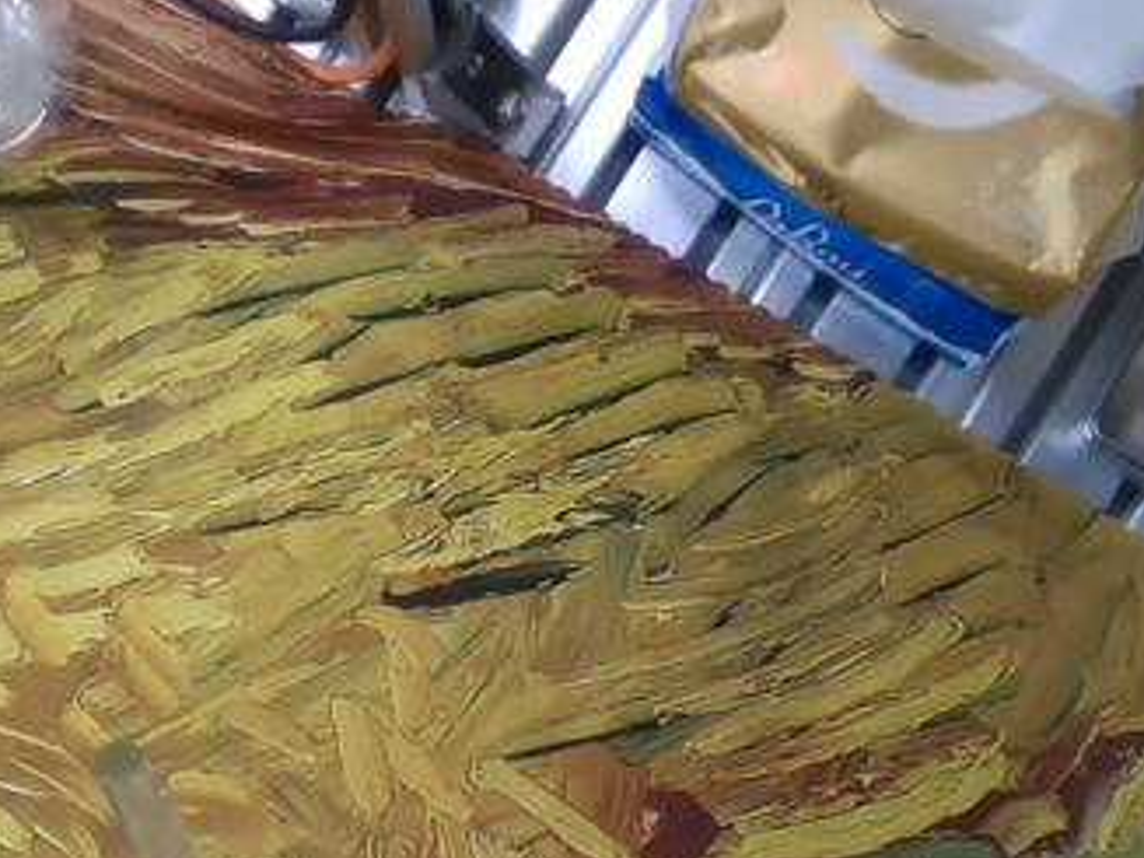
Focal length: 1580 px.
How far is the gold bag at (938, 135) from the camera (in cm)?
43.5
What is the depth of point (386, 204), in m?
0.51
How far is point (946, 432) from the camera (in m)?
0.51
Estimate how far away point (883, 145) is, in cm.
44.2
